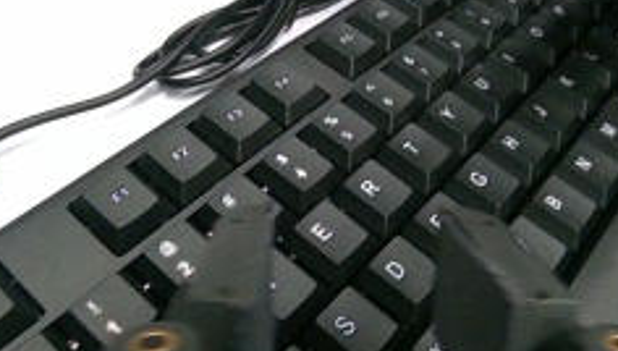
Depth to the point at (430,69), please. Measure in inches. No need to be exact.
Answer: 7 in.
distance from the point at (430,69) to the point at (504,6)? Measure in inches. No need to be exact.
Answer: 2 in.
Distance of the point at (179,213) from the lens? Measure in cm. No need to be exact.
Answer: 13 cm.
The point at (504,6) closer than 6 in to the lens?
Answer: No.
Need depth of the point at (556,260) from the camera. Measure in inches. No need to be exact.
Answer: 5 in.
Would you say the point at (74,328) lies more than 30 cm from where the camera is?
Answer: No.
